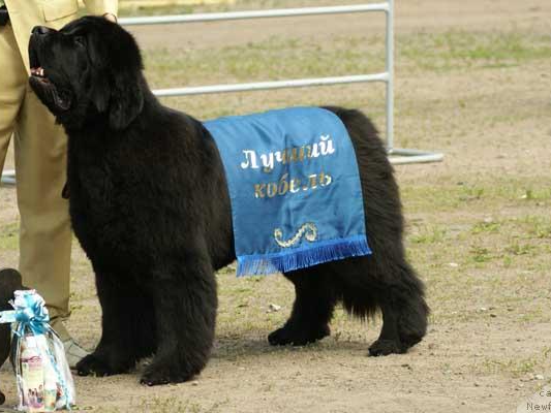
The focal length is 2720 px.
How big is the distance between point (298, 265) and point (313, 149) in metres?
0.52

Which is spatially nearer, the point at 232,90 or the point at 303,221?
the point at 303,221

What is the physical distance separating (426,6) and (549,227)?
103ft

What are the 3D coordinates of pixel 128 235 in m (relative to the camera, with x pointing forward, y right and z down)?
(10.97, -0.59, 0.12)

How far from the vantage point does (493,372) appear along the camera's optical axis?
11.2 m

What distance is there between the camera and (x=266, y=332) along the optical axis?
13.3 m

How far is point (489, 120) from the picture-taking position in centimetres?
2629

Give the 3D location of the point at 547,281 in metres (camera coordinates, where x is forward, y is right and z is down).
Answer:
(14.66, 1.47, 0.40)

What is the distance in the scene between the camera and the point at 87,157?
1098cm

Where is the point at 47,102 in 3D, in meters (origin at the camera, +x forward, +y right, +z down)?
(10.68, -0.90, -0.41)

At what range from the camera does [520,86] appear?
1196 inches

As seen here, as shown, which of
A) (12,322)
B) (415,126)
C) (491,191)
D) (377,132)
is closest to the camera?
(12,322)

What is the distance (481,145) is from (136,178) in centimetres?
1308

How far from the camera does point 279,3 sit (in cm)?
5009

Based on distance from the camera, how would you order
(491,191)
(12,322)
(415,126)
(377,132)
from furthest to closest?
(415,126) > (491,191) > (377,132) > (12,322)

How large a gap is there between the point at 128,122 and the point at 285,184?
1.17m

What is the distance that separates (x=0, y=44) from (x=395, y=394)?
7.48ft

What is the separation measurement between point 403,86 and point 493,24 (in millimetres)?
11718

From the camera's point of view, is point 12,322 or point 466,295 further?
point 466,295

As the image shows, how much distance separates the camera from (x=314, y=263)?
11962mm

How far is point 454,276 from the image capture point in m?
15.2

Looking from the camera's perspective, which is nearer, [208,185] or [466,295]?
[208,185]

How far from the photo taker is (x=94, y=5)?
11.7 meters
